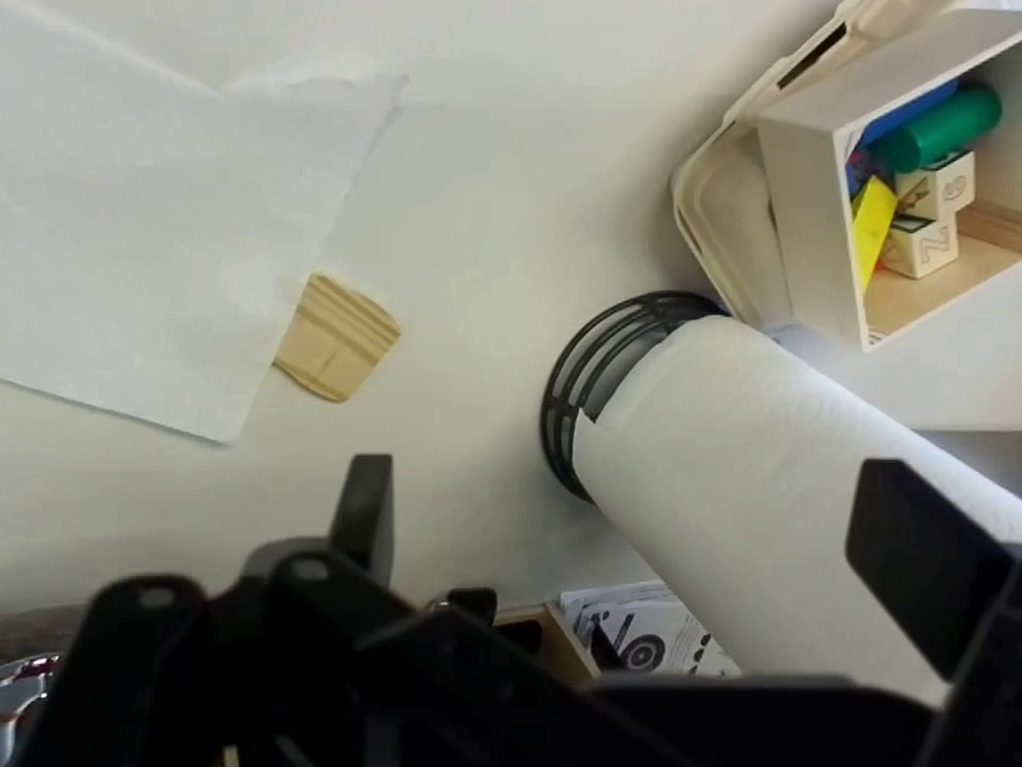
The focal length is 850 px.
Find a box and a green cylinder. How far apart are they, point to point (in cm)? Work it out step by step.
Box: pixel (984, 47), depth ≈ 41.8 cm
Green cylinder: pixel (963, 117), depth ≈ 46.1 cm
Difference across the image ≈ 2.5 cm
Depth difference = 46.1 - 41.8 = 4.3 cm
Straight-line distance = √(difference across the image² + depth difference²) = √(2.5² + 4.3²) = 5.0 cm
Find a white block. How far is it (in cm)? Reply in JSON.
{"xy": [937, 190], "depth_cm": 47.6}
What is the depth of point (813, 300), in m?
0.491
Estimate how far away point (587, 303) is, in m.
0.556
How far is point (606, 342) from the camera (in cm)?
55.8
